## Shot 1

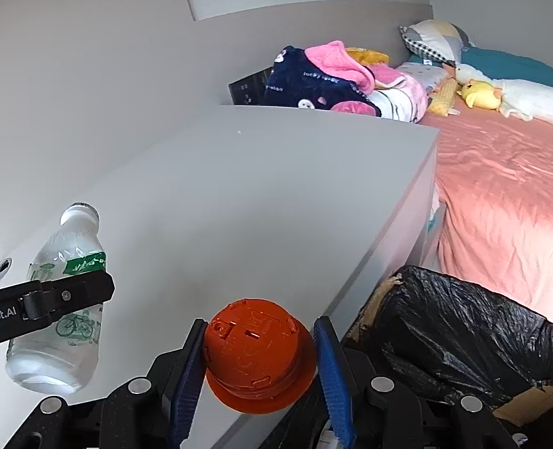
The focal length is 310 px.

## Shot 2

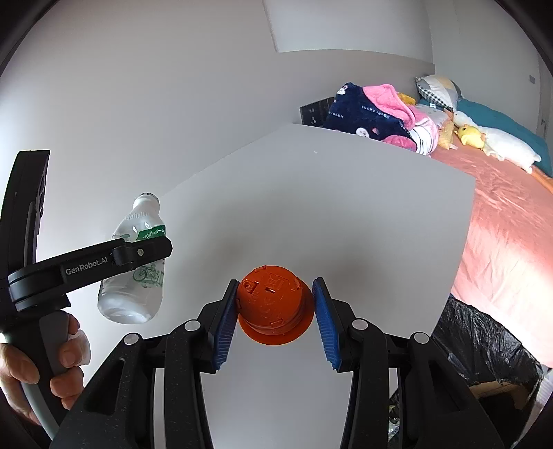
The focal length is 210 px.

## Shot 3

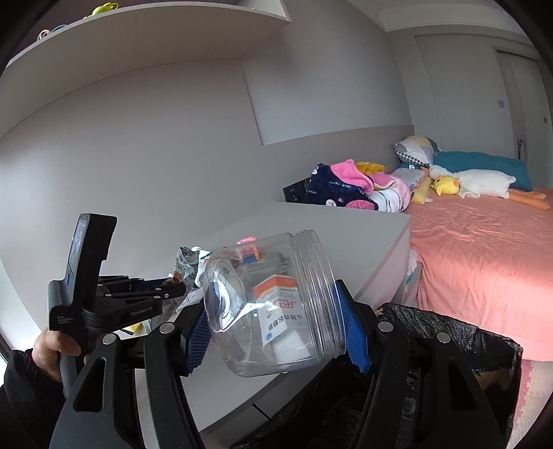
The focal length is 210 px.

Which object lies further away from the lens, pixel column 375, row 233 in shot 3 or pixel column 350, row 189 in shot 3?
Pixel column 350, row 189 in shot 3
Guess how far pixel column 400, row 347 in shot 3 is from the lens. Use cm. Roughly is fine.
6 centimeters
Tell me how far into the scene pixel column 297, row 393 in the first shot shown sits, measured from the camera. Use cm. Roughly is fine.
10 centimeters
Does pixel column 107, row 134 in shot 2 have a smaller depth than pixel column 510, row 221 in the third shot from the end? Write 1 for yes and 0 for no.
1
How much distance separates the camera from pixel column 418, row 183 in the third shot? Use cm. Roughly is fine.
121 centimeters
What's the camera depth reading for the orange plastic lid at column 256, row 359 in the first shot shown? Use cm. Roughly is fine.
9 centimeters
